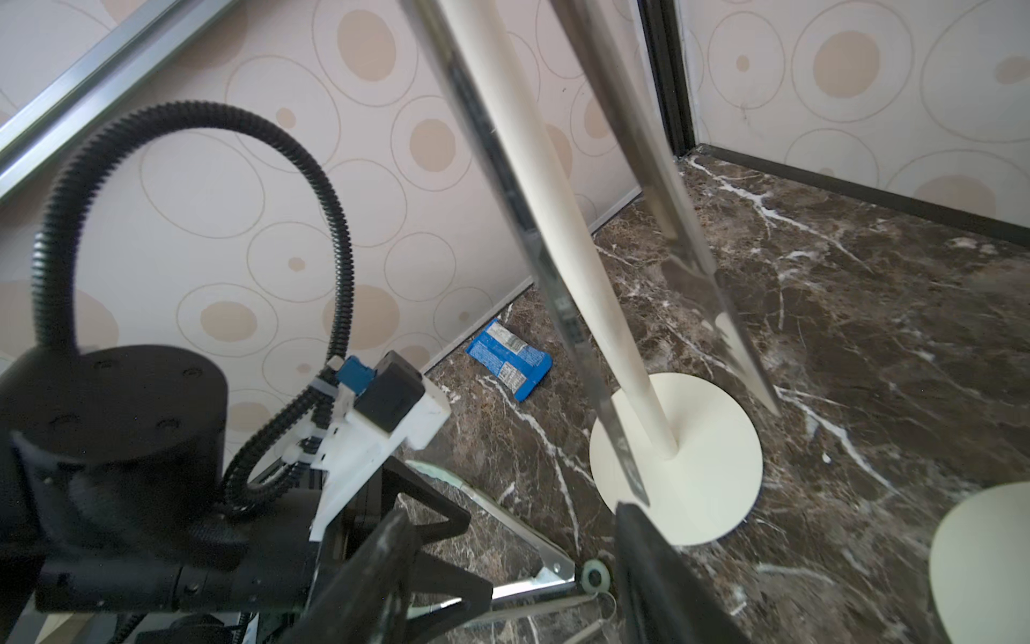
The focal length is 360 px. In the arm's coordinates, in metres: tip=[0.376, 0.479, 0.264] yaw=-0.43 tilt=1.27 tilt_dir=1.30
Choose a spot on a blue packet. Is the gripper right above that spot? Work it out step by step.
Blue packet: pixel (513, 360)
Spot straight below the gripper: (678, 631)
Error right in the image: about -0.120 m
Error up in the image: about 0.250 m
Image right, in the arm's axes = (cos(yaw), sin(yaw)) = (cos(-0.43), sin(-0.43)) = (0.909, -0.417)
Image up, in the arm's axes = (-sin(yaw), cos(yaw)) = (0.417, 0.909)
Move = error right * image right + error up * image up = -0.120 * (0.909, -0.417) + 0.250 * (0.417, 0.909) = (-0.005, 0.277) m
Goal = tip + move = (0.376, 0.479) + (-0.005, 0.277) = (0.371, 0.756) m
Length of the move = sqrt((-0.005)^2 + 0.277^2) = 0.277 m
Lined up (within 0.02 m)? 0.277 >= 0.02, so no
